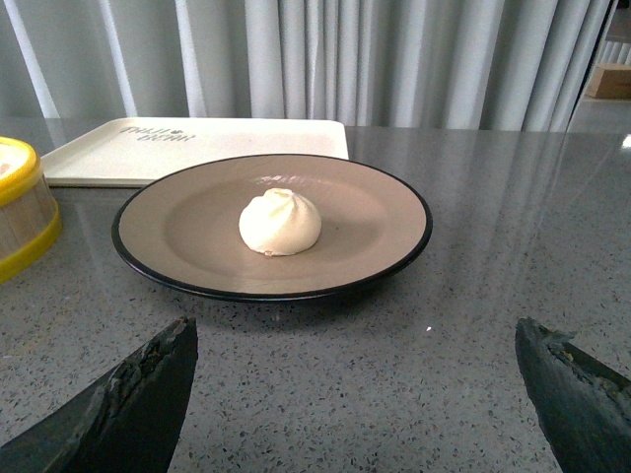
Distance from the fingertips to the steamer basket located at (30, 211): thirty-one centimetres.
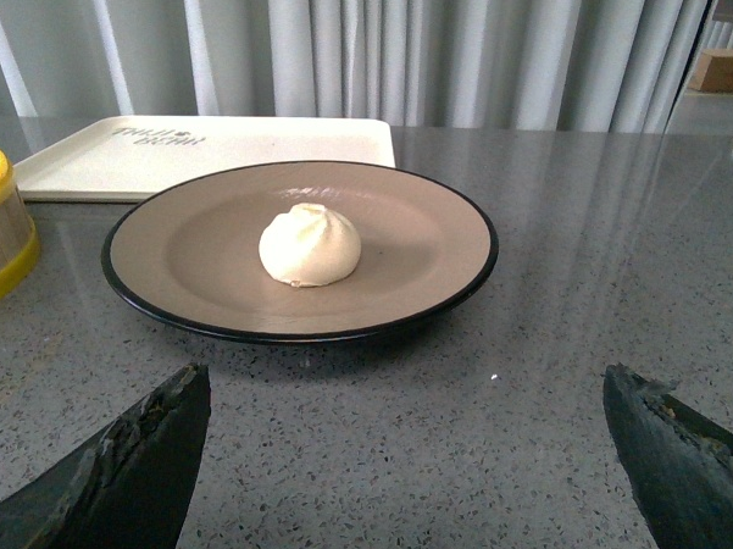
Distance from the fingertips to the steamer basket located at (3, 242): thirty-two centimetres.
